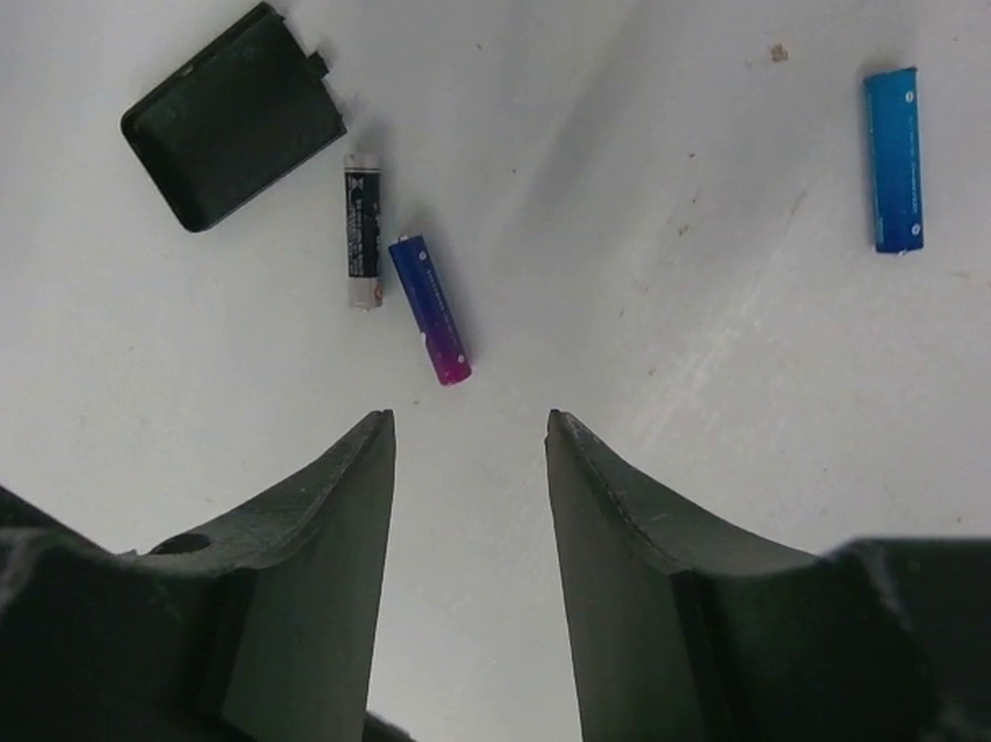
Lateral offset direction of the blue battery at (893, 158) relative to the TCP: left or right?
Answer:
Right.
